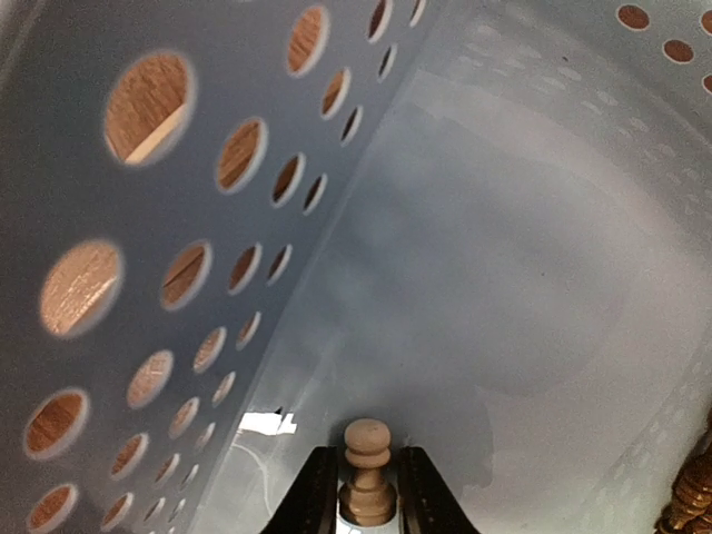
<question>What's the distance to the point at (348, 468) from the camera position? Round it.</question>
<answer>Roughly 4 in</answer>
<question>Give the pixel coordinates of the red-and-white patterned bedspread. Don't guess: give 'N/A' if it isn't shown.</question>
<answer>N/A</answer>
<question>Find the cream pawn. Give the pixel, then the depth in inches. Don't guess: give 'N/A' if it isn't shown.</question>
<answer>(366, 443), 3 in</answer>
